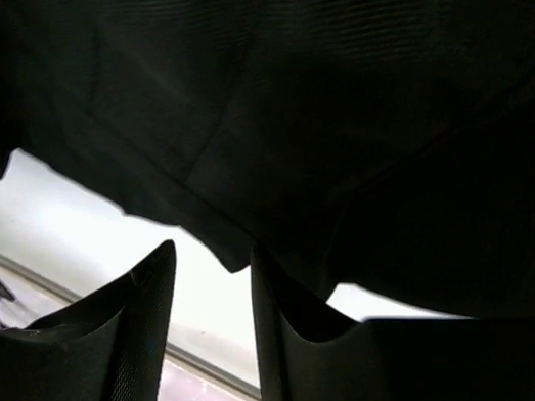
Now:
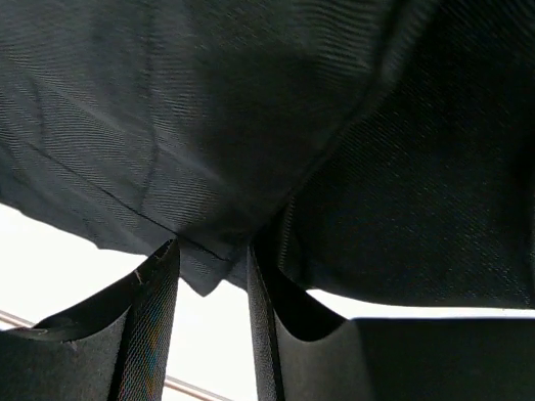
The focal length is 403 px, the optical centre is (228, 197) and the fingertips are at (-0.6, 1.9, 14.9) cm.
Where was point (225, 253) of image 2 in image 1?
[263, 236]
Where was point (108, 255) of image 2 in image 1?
[137, 221]
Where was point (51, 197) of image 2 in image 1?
[86, 157]
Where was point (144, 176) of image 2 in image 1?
[196, 149]
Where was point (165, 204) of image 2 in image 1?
[212, 179]
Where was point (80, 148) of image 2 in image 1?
[131, 112]
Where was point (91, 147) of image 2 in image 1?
[144, 113]
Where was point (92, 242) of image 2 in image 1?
[120, 208]
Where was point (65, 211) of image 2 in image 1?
[98, 172]
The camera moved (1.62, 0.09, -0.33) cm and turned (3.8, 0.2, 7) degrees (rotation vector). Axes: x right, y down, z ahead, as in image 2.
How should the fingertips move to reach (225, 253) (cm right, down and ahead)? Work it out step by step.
Match in image 1: (263, 236)
Lens distortion: small
Without the rotation = (263, 236) rotated by (-3.8, -0.2, -7) degrees = (268, 259)
Shift in x = 268 − 225 = 43 px
Pixels from centre = 268 − 228 = 40 px
Depth = (focal length × move right − pixels from centre × move ahead) / shift = (403 × 1.62 − 40 × (-0.33)) / 43 = (652.86 − (-13.2)) / 43 = 666.06 / 43 = 15.5 cm
Right of the camera = (x − centre x) × depth / focal length = (225 − 228) × 15.5 / 403 = -0.1 cm
Down from the camera = (y − centre y) × depth / focal length = (253 − 197) × 15.5 / 403 = 2.2 cm
Offset = (right, down, depth) − fingertips = (-0.1, 2.2, 15.5) − (-0.6, 1.9, 14.9) = (0.5, 0.3, 0.6) cm
Would the fingertips close on that exact spot? yes
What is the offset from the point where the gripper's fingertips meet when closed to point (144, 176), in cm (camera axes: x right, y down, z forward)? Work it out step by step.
Match in image 1: (196, 149)
Lens distortion: small
Without the rotation = (196, 149) rotated by (-3.8, -0.2, -7) degrees = (191, 180)
Shift in x = 191 − 144 = 47 px
Pixels from centre = 191 − 228 = -37 px
Depth = (focal length × move right − pixels from centre × move ahead) / shift = (403 × 1.62 − (-37) × (-0.33)) / 47 = (652.86 − 12.21) / 47 = 640.65 / 47 = 13.6 cm
Right of the camera = (x − centre x) × depth / focal length = (144 − 228) × 13.6 / 403 = -2.8 cm
Down from the camera = (y − centre y) × depth / focal length = (176 − 197) × 13.6 / 403 = -0.7 cm
Offset = (right, down, depth) − fingertips = (-2.8, -0.7, 13.6) − (-0.6, 1.9, 14.9) = (-2.2, -2.6, -1.3) cm
Would the fingertips close on that exact spot? no
